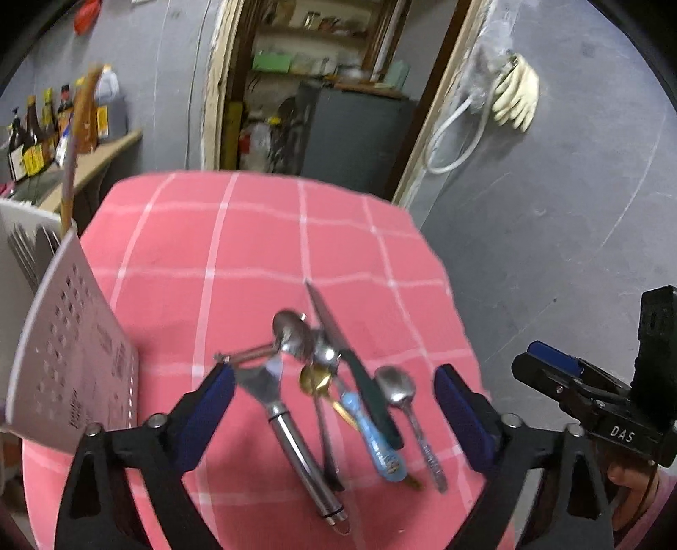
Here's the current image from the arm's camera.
<question>what is distance of the spot at x=495, y=416 to the camera</question>
<answer>6.6cm.</answer>
<question>what is distance of the spot at x=165, y=459 to the camera</question>
<answer>4.8cm.</answer>
<question>what is distance of the spot at x=250, y=333 to the camera</question>
<answer>21.9cm.</answer>
<question>what is distance of the spot at x=395, y=487 to the camera</question>
<answer>16.2cm.</answer>
